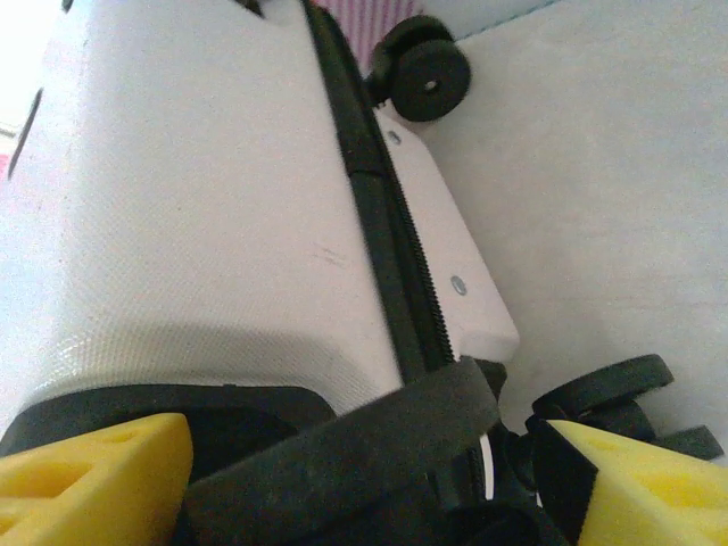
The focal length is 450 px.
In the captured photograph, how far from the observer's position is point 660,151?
0.223m

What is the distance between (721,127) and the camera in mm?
208

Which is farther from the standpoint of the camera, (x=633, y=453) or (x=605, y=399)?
(x=605, y=399)

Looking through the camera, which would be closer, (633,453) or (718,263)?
(633,453)

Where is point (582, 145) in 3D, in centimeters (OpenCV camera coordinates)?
(12.7, -7.3, 25.1)

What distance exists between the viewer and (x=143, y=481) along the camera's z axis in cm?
7.5

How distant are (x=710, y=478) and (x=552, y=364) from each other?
177mm

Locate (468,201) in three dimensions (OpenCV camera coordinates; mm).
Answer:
(73, -48, 296)

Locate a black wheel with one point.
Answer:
(430, 80)

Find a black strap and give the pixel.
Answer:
(330, 449)

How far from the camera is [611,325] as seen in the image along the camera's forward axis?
0.222 m

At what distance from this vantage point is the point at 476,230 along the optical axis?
0.288 meters

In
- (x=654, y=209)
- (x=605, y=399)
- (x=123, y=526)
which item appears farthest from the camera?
(x=654, y=209)

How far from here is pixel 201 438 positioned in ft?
0.299

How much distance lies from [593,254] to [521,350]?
6.5cm

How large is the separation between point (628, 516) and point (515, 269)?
21.1 cm

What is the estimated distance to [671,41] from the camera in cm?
23.1

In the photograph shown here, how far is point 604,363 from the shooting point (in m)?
0.220

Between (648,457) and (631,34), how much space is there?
259 mm
